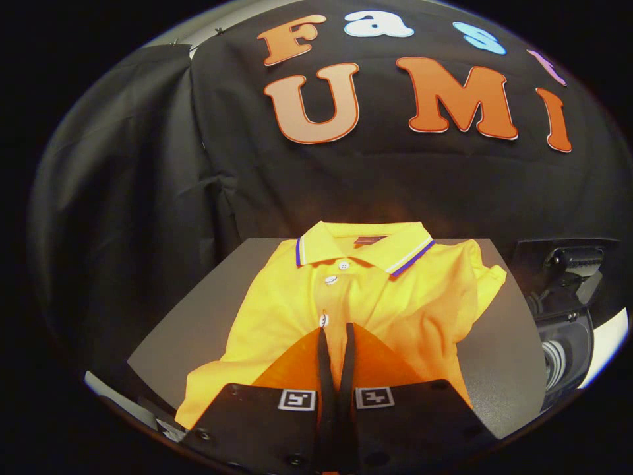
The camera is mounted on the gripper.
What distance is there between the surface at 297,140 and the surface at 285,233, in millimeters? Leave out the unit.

427

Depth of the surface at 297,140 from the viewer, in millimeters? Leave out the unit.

642

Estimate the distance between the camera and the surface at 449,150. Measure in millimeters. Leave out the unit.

499

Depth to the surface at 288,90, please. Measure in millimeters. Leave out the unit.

538

